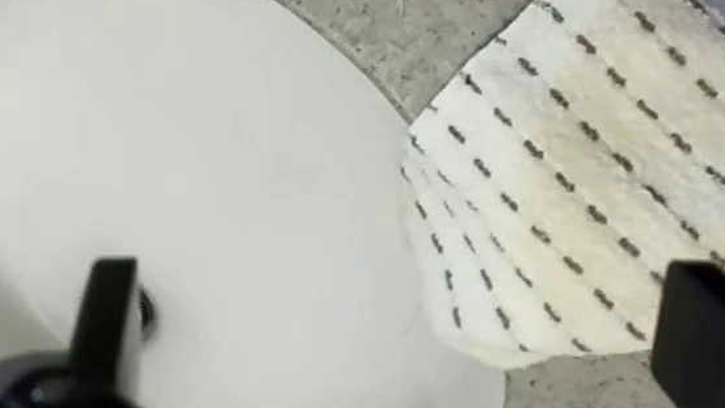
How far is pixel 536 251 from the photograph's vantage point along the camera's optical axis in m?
0.425

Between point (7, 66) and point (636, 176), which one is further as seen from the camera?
point (7, 66)

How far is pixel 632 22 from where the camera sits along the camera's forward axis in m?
0.402

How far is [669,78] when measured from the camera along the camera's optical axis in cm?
40.8

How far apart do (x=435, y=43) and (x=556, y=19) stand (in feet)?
0.174

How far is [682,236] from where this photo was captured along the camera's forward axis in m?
0.414

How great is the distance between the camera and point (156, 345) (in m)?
0.528

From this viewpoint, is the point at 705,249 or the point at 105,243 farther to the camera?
the point at 105,243

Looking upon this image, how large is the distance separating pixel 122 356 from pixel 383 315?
14.27 inches

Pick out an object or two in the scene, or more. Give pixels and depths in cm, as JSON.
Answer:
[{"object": "towel", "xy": [628, 144], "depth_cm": 41.3}]

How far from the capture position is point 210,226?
0.496 m

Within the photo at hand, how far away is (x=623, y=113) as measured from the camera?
41.1 centimetres

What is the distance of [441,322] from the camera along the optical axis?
471 millimetres

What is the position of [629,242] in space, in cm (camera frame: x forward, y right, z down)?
(41.8, 10.8, 1.5)

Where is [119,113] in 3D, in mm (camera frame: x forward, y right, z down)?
(490, -127, -47)

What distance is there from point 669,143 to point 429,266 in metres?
0.120

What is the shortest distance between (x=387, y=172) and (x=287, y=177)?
0.164ft

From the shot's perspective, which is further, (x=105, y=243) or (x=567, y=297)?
(x=105, y=243)
